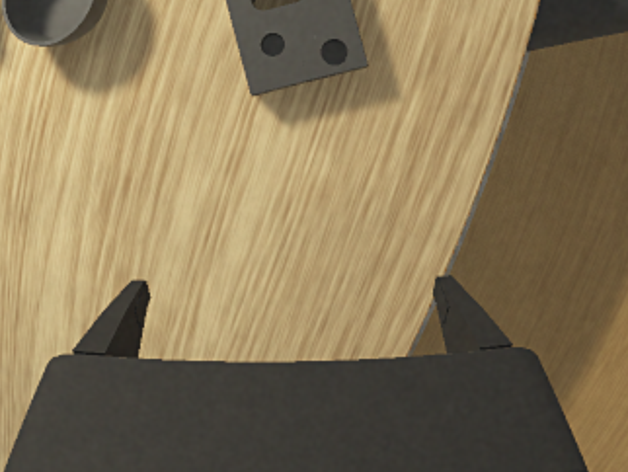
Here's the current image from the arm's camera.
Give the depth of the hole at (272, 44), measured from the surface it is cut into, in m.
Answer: 0.01 meters.
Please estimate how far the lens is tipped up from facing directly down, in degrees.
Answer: 16°.
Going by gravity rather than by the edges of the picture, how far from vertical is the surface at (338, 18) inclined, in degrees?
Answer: 90°.
